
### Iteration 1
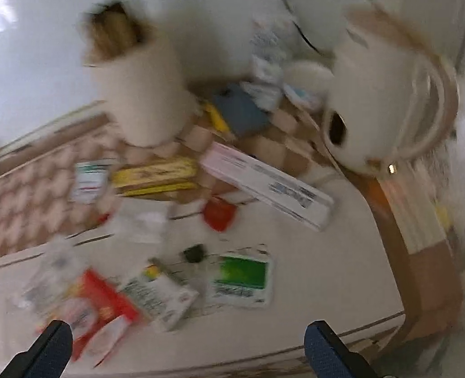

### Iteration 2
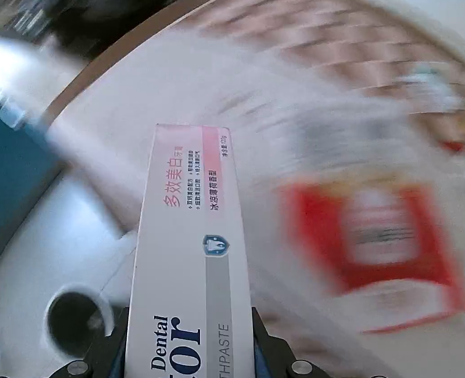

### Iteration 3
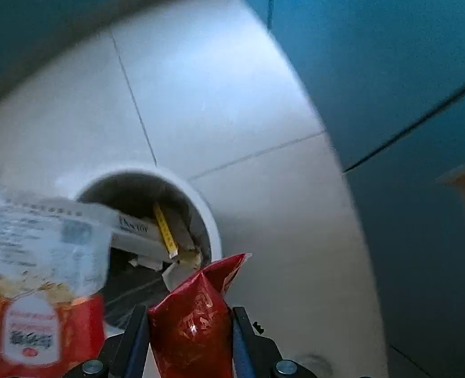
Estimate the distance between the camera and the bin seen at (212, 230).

~31.8 centimeters

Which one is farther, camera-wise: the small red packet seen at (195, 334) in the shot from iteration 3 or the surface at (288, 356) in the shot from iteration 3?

the surface at (288, 356) in the shot from iteration 3

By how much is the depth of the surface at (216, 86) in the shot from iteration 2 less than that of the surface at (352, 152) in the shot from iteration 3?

13.5 centimeters

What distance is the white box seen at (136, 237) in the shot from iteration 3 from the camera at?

~40.7 centimeters

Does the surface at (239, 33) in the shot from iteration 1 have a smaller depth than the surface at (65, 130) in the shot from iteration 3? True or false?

true

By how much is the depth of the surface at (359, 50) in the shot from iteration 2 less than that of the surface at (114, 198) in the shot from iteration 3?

7.4 centimeters

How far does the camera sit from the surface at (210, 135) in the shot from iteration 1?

~51.4 centimeters

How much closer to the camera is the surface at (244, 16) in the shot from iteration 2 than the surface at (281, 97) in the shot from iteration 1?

20.1 centimeters

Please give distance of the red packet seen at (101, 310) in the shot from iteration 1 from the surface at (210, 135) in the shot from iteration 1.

~35.8 centimeters

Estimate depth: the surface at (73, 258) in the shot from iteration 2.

~97.7 centimeters

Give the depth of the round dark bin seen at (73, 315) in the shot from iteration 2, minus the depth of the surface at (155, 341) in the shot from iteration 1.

41.0 centimeters

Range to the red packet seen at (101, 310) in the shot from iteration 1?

~33.9 centimeters

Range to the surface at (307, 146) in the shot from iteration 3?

~59.6 centimeters

